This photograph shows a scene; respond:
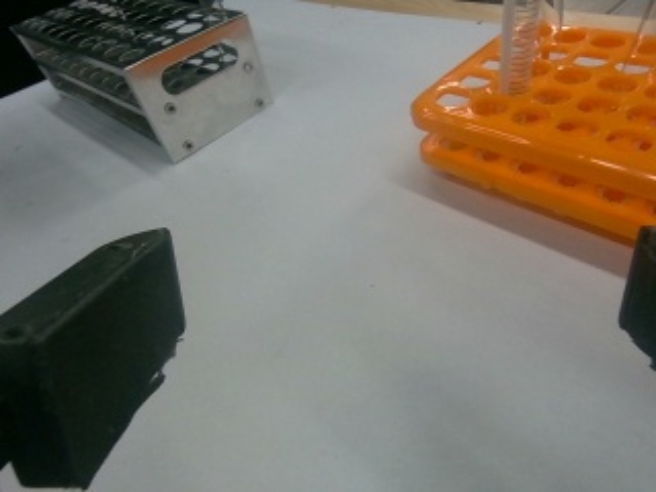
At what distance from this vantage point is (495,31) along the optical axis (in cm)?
39.6

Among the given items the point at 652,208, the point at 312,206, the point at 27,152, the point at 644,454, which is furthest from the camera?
the point at 27,152

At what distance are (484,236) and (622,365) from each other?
0.087 metres

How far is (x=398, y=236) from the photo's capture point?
0.782ft

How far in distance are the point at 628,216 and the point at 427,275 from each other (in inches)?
3.66

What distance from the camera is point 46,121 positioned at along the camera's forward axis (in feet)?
1.483

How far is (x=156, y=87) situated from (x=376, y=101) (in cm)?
15.9

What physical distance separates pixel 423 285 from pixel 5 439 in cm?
17.4

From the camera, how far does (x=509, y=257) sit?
8.32 inches

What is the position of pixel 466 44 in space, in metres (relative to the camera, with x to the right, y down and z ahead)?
(0.125, -0.182, 0.390)

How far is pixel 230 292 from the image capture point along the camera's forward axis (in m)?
0.238

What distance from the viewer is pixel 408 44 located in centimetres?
41.5

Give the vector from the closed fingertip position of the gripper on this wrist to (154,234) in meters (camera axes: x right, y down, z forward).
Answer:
(-0.050, -0.008, -0.028)

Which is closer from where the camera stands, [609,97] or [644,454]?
[644,454]

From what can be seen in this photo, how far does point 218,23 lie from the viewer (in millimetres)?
328

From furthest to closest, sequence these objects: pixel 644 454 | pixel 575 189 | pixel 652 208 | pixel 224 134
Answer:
pixel 224 134, pixel 575 189, pixel 652 208, pixel 644 454

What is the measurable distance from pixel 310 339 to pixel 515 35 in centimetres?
17.2

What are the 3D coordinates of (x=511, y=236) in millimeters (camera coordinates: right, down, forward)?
(94, -5, 220)

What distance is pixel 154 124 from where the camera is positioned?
1.061 feet

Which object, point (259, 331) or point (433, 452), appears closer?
point (433, 452)

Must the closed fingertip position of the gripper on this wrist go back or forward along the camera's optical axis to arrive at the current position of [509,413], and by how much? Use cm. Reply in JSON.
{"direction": "forward", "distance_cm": 4.9}

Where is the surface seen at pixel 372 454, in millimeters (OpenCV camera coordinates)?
(16, 76, 162)

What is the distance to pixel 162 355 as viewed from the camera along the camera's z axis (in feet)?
0.268

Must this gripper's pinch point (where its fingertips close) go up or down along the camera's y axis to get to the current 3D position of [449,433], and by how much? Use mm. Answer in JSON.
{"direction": "down", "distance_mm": 63}

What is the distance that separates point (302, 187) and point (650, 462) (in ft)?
0.736

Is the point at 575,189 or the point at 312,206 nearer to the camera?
the point at 575,189

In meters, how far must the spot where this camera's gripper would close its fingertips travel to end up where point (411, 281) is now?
0.106
